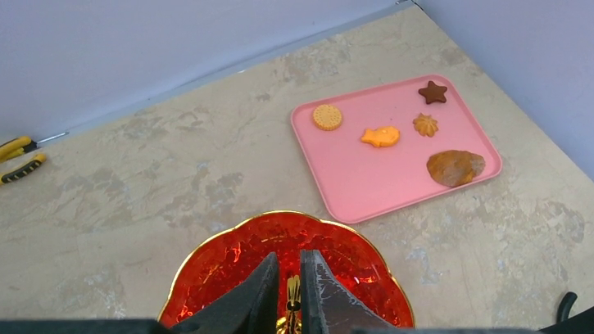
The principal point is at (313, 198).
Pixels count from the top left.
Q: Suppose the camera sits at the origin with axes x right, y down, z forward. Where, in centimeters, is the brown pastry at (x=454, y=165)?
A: (21.9, -5.0, 54.6)
